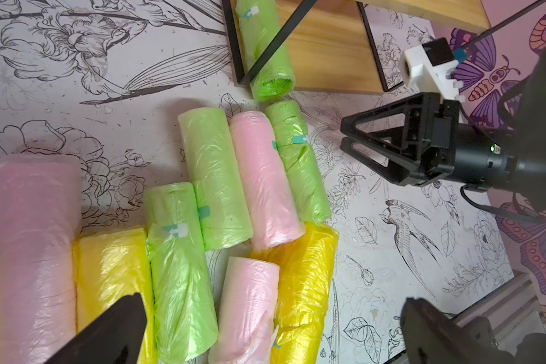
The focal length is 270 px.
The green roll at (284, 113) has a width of 4.0 cm.
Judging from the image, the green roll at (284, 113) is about 14.3 cm long.
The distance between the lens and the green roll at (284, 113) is 33.3 cm.
